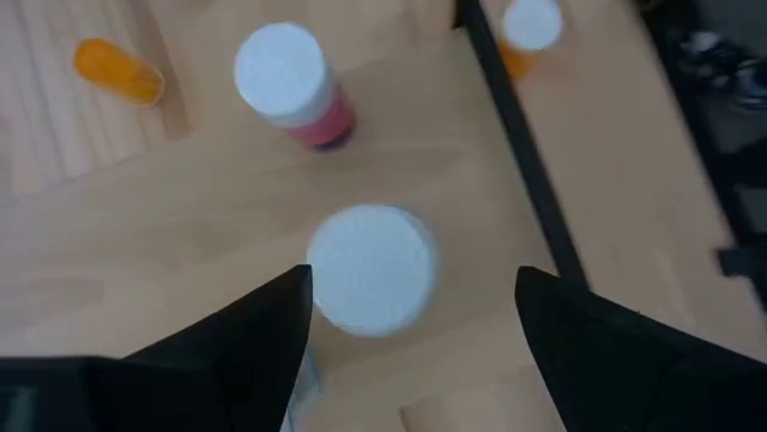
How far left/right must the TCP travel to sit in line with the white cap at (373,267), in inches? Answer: Left: 0.6 in.
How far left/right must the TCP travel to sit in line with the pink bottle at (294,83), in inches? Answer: Left: 1.9 in.
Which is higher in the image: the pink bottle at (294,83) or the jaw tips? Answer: The pink bottle at (294,83).
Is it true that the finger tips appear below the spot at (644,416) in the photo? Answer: No.
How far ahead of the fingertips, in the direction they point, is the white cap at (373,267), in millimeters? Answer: 21 mm.
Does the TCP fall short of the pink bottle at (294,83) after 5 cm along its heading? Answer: Yes.
